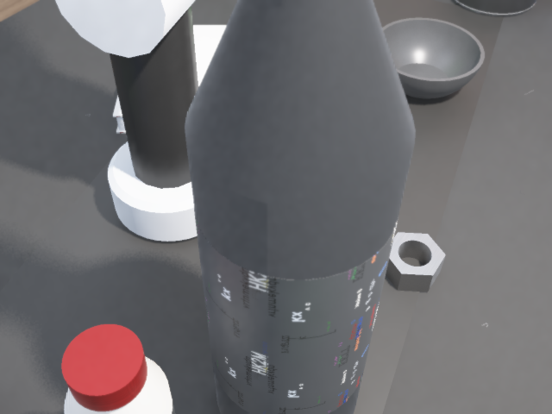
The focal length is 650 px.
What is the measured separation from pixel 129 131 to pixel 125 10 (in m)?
0.093

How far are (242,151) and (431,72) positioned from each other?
1.281 feet

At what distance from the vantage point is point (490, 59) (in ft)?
1.844

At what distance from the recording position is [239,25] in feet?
0.593

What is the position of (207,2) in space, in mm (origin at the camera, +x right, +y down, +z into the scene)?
(-65, -195, 622)

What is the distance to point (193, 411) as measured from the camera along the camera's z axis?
34.4 centimetres

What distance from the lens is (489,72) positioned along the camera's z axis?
551mm

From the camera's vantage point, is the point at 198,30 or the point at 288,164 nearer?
the point at 288,164

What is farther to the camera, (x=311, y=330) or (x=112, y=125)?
(x=112, y=125)

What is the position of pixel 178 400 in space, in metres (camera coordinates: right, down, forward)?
(-0.052, 0.103, 0.348)

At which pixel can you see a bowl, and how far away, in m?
(433, 56), 0.549 m

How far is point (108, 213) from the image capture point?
43.8 cm

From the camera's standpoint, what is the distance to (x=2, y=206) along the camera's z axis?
442mm

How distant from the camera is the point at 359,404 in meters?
0.348

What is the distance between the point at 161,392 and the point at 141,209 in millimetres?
156

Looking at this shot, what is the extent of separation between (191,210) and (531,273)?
21.5 cm

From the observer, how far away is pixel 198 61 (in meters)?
0.527

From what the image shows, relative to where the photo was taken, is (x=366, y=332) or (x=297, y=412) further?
(x=297, y=412)
